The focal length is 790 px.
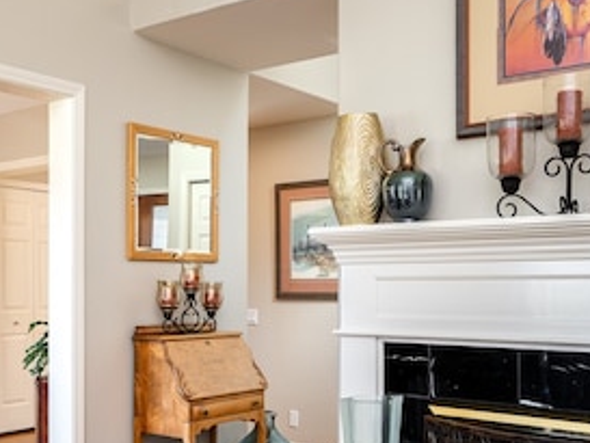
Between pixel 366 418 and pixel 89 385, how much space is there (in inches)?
63.2

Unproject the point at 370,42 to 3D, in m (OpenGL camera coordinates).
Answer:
(0.27, 0.66, -3.05)

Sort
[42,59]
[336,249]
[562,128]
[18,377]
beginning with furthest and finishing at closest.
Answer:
1. [18,377]
2. [42,59]
3. [336,249]
4. [562,128]

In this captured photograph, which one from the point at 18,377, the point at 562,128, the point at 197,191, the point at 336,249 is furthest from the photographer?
the point at 18,377

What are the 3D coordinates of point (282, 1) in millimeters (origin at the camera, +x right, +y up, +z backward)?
(-66, 977, -3661)

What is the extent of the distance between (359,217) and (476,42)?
704 mm

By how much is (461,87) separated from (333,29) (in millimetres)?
1381

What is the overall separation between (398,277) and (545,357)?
0.56 metres

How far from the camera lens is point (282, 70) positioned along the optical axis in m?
5.22

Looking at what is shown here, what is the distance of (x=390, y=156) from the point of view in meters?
2.93

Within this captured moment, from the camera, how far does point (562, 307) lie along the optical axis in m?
2.49

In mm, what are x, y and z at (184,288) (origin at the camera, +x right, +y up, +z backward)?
(-592, -361, -4195)

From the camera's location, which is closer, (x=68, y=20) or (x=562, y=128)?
(x=562, y=128)

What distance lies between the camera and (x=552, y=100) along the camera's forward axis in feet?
8.48

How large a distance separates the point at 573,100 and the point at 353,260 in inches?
35.2

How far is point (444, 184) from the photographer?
2.83 meters

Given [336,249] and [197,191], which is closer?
[336,249]

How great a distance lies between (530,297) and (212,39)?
7.71 feet

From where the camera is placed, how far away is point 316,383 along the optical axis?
5.97 meters

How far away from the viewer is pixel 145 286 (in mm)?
4081

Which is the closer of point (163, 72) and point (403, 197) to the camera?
point (403, 197)

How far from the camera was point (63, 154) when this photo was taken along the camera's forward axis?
3796 millimetres

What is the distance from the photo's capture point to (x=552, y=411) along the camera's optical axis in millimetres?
2487
